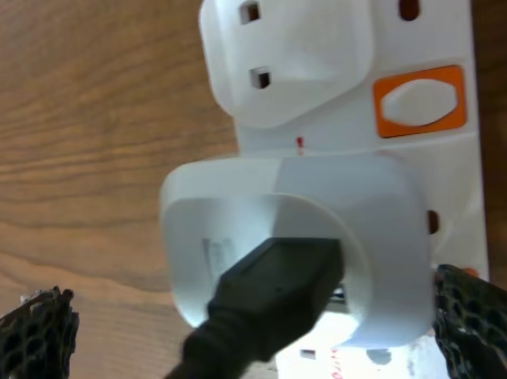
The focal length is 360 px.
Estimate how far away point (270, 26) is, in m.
0.096
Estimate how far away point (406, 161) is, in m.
0.093
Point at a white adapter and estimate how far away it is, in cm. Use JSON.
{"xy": [340, 55], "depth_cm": 9.0}
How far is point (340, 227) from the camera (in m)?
0.070
